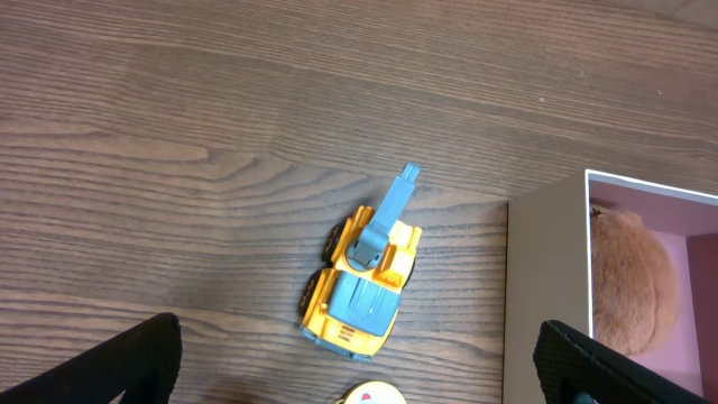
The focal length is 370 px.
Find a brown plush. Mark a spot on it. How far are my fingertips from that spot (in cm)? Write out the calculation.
Where the fingertips would meet: at (357, 332), depth ≈ 9.5 cm
Brown plush: at (636, 304), depth ≈ 24.3 cm
Forward = object depth − fingertip depth = 24.3 − 9.5 = 14.8 cm
Right of the fingertips ≈ 18.7 cm
Down from the fingertips ≈ 3.5 cm
Total distance = √(forward² + right² + down²) = √(14.8² + 18.7² + 3.5²) = 24.1 cm
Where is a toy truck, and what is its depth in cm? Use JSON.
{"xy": [350, 302], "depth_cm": 21.5}
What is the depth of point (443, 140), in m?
0.330
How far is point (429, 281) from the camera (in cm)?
29.6
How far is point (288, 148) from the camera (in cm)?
30.2
